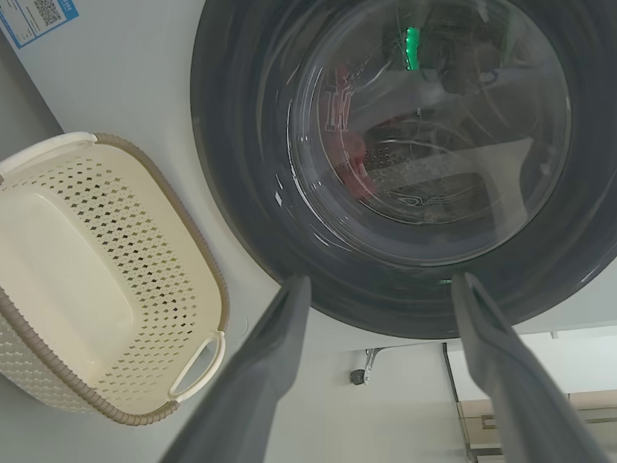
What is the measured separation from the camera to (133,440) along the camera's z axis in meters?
0.552

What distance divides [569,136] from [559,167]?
0.034 meters

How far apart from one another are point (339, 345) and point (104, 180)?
13.88 inches

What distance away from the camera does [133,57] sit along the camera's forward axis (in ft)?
1.290

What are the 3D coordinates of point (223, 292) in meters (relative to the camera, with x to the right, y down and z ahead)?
(-0.108, 0.081, 0.502)

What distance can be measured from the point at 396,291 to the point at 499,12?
12.30 inches

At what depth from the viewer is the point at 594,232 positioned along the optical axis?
1.098 ft

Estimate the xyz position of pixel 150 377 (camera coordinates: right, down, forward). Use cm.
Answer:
(-19.1, 17.9, 47.2)

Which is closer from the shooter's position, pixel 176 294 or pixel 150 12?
pixel 150 12

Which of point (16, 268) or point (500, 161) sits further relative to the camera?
point (16, 268)

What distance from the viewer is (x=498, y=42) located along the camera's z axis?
1.080 ft

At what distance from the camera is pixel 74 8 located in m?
0.384

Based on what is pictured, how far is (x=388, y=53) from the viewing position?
0.367 metres

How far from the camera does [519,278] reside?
38.5cm

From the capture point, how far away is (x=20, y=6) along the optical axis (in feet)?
1.290

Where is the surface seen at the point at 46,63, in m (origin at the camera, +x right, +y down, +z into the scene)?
(-0.263, -0.170, 0.411)

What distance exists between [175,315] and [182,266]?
7.2 cm

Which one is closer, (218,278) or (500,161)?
(500,161)

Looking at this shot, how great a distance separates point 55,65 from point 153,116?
0.346ft

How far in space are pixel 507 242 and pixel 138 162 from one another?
429 mm

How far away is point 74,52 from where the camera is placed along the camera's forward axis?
15.80 inches
